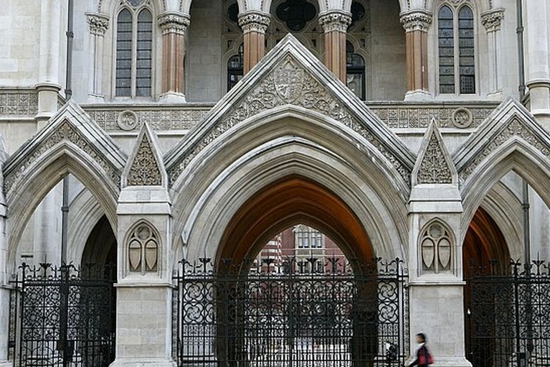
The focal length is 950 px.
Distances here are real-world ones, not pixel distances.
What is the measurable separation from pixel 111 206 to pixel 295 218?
1408 cm

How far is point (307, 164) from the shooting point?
22648 millimetres

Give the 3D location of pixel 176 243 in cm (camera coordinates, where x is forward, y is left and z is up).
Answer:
(1918, 199, -121)

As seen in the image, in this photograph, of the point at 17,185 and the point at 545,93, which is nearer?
the point at 17,185

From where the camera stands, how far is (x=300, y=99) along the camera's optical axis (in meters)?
19.5

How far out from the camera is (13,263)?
19680 mm

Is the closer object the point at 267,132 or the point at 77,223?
the point at 267,132

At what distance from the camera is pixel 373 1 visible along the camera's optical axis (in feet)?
89.9

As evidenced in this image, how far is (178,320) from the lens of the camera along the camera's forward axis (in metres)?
19.1

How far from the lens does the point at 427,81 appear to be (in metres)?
25.2

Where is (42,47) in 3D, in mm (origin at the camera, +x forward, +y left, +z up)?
(23881, 5807, 3386)

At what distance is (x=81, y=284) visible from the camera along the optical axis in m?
19.2

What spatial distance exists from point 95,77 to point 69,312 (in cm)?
788

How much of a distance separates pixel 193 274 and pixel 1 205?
4.05m

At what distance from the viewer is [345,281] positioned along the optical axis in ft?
62.8

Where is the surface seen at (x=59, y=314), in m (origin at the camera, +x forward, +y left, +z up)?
(19.55, 4.44, -2.69)

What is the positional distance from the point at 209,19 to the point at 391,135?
1007 centimetres

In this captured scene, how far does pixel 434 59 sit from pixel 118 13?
28.5 feet

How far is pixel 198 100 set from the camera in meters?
26.9

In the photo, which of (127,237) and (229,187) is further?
(229,187)

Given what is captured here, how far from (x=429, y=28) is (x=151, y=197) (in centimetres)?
1042
